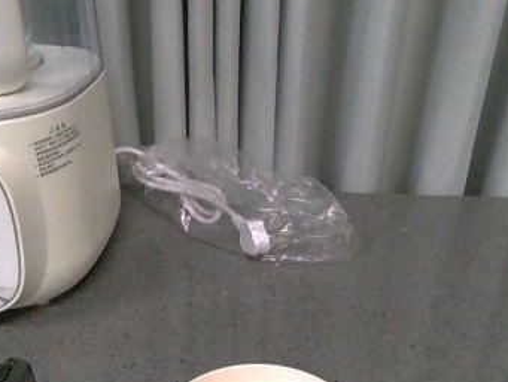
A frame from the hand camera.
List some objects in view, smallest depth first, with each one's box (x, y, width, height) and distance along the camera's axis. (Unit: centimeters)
white power cord: [116, 146, 155, 111]; 60.0 cm
clear plastic bag: [118, 140, 241, 123]; 60.6 cm

